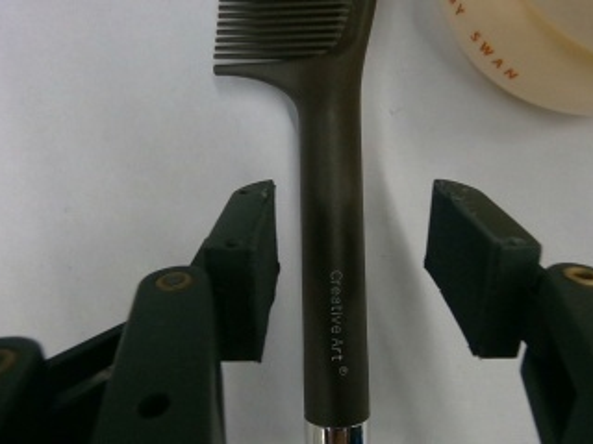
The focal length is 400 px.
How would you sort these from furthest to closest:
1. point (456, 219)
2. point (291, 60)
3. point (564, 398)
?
point (291, 60), point (456, 219), point (564, 398)

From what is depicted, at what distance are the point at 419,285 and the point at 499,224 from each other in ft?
0.20

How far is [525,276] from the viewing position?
7.0cm

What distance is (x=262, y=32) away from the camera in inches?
4.89

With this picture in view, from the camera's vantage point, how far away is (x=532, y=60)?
0.344ft

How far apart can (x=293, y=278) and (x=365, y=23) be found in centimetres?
8.3

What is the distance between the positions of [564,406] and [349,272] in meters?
0.06

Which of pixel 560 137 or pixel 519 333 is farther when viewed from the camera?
pixel 560 137

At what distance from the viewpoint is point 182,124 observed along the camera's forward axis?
0.13 m

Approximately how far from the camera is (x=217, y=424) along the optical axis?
2.03 inches

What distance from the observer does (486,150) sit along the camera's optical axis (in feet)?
0.43

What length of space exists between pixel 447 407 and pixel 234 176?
0.10 metres

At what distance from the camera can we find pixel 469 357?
0.427 ft

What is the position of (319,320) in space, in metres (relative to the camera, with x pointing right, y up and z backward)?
(0.007, -0.028, -0.112)

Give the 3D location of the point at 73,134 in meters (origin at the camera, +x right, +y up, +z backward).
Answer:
(-0.071, 0.028, -0.134)

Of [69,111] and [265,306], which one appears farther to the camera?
[69,111]

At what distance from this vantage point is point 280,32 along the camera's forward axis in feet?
0.41
